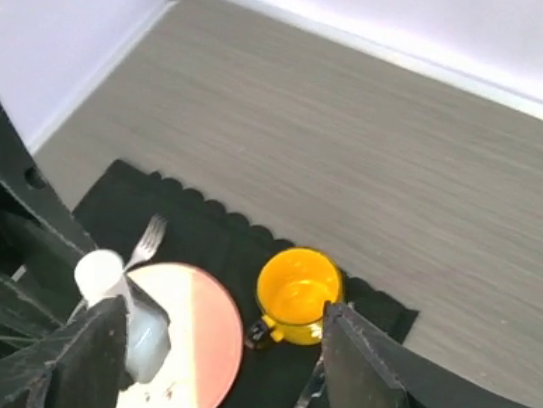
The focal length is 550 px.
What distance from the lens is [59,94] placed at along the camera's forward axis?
0.89 metres

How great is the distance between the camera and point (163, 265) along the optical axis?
686 mm

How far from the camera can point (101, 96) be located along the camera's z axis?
86.6 centimetres

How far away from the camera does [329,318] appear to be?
0.14m

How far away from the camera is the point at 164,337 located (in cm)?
21.5

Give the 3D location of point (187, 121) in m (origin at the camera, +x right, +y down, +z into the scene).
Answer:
(-0.125, -0.121, 0.813)

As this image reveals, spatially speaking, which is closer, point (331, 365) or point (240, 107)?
point (331, 365)

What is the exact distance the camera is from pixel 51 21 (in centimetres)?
83.6

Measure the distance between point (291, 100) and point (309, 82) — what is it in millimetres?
41

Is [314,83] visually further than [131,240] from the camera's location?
Yes

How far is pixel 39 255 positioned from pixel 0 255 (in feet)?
0.08

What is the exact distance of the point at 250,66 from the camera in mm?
847

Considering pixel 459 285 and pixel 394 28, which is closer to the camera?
pixel 459 285

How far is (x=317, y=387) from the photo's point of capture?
590 millimetres

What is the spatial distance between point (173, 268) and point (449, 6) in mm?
485

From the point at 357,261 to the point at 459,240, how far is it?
121 millimetres

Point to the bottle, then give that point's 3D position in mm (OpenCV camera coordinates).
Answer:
[148,345], at (-47, 54, 205)

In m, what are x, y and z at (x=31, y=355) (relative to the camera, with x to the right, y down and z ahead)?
(-0.044, 0.027, 0.095)
